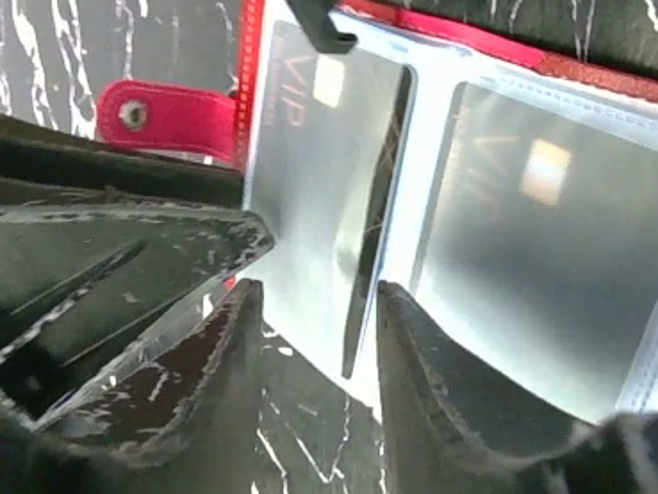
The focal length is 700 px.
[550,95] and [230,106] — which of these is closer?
[550,95]

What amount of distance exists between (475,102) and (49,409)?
0.437ft

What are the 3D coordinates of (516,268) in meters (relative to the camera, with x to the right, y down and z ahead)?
(0.038, 0.004, 0.141)

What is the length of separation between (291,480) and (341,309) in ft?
0.28

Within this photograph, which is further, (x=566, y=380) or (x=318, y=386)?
(x=318, y=386)

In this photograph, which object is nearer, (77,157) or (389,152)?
(389,152)

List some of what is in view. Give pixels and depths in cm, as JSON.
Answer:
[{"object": "thin sleeve leaf", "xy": [314, 170], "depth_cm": 18.3}]

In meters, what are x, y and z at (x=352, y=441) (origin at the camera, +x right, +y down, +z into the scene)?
(0.007, 0.058, 0.211)

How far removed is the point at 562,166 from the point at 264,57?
0.316 ft

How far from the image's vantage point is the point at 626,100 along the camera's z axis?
0.12 metres

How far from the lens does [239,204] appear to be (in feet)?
0.70

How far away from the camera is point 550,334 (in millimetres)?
138

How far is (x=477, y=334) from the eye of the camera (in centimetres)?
15.2

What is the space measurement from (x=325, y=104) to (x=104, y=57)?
0.15m

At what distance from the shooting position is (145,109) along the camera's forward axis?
0.686 ft

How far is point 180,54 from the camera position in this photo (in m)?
0.24

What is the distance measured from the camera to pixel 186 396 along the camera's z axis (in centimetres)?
8.8

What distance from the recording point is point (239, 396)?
88 millimetres
